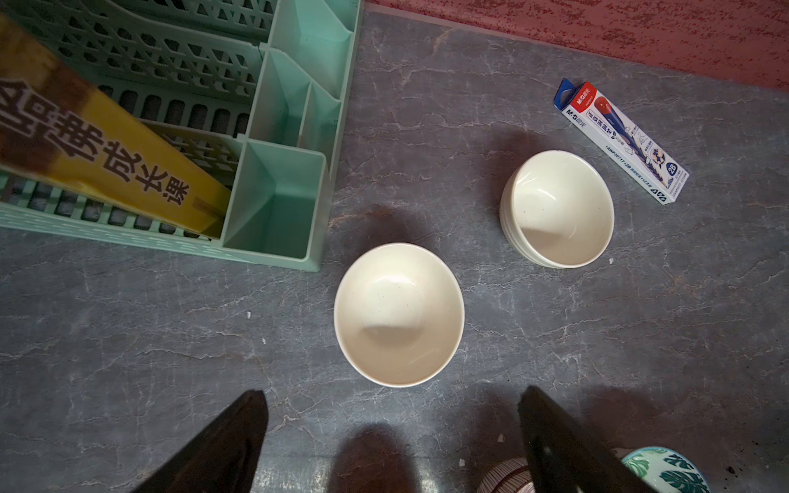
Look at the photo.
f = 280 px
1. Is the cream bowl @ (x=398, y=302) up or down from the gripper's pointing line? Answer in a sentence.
In the end effector's frame, the vertical direction toward the cream bowl @ (x=398, y=302) is down.
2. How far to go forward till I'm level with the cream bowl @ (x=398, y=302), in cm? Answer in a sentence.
Projected onto the approach axis, the distance from the fingertips to the cream bowl @ (x=398, y=302) comes to 17.4 cm.
